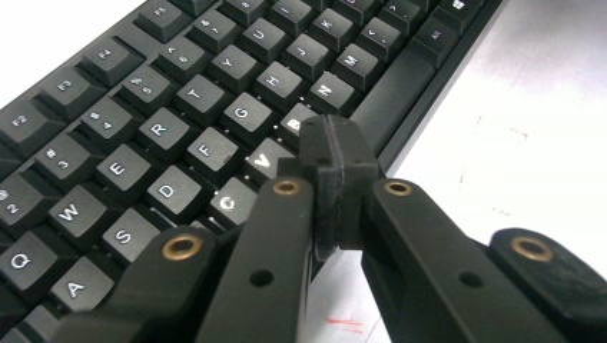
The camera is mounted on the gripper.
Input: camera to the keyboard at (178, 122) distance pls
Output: That's 112 millimeters.
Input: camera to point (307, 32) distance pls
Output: That's 134 millimeters.
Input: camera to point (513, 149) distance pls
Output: That's 139 millimeters.
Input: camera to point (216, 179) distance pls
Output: That's 107 millimeters.
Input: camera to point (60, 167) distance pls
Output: That's 103 millimeters.
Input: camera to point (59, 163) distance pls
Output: That's 104 millimeters.
